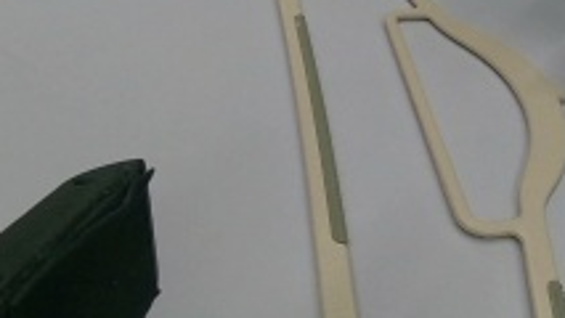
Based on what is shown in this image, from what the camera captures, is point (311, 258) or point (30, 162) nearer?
point (311, 258)

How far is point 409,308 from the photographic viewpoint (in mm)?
193

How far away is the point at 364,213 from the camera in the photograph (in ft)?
0.727

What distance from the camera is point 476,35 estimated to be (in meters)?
0.298

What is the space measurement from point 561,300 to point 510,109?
0.336ft

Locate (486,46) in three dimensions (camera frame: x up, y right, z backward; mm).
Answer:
(59, 107, -292)

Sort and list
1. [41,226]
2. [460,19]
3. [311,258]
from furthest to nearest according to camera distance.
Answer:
[460,19] > [311,258] > [41,226]

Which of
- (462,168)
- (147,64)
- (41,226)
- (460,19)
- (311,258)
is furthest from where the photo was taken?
(460,19)

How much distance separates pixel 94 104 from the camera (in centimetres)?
26.8

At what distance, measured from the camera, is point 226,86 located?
0.276m

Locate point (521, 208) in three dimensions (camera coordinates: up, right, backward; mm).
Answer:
(-19, 94, -218)

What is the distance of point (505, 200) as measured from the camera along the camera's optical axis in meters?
0.224

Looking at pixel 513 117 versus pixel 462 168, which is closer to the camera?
pixel 462 168

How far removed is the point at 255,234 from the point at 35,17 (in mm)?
187

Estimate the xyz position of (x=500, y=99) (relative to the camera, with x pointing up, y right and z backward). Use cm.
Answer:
(2.9, 10.4, -26.7)

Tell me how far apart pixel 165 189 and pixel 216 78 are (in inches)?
2.79

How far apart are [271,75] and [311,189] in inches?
2.97

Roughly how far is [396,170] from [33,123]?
0.517ft

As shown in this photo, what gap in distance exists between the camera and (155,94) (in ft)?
0.893

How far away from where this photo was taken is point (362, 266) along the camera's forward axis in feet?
0.673

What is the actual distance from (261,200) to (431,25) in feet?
0.495

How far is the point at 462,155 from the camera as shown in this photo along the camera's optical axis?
0.242 m

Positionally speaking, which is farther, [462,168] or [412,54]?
[412,54]
